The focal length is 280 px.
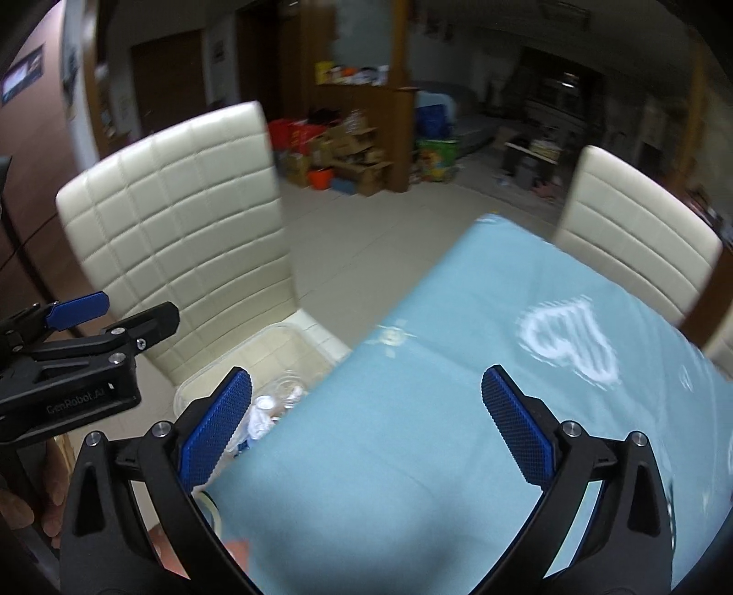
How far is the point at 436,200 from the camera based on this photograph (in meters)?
2.149

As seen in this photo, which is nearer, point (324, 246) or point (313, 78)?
point (324, 246)

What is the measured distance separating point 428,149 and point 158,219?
2.351m

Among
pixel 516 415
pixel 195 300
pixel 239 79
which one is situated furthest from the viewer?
pixel 239 79

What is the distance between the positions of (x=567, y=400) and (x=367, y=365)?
0.732ft

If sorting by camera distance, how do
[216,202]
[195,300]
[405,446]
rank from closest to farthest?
[405,446]
[216,202]
[195,300]

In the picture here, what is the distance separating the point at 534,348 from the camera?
279mm

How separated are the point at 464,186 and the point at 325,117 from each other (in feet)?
4.568

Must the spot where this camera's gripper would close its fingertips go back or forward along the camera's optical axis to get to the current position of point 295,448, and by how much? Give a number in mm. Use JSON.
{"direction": "forward", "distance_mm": 79}

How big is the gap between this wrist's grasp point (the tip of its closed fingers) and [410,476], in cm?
13.4

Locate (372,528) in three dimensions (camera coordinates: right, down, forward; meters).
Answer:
(0.005, 0.181, 0.161)

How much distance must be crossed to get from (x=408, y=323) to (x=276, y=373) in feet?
1.143

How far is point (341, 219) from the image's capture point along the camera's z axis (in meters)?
1.899

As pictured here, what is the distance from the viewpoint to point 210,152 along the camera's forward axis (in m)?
0.368

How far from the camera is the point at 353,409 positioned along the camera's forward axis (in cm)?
23.6

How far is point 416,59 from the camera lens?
271.9cm

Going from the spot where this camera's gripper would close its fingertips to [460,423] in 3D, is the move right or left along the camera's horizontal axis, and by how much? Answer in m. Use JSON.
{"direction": "right", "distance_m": 0.083}

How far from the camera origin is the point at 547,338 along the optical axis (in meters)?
0.288

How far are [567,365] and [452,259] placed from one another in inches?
8.50

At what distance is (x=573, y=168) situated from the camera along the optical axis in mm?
3585

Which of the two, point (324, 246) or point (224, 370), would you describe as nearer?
point (224, 370)

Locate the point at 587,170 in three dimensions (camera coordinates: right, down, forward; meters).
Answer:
(0.423, -0.236, 0.376)

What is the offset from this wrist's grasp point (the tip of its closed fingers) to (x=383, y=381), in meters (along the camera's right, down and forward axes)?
(0.015, 0.046, 0.127)

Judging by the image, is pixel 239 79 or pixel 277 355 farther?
pixel 239 79

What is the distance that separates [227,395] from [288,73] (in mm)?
2783

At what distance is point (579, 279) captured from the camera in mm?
369

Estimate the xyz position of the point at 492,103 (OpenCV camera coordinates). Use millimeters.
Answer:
(2496, -3765, 4237)
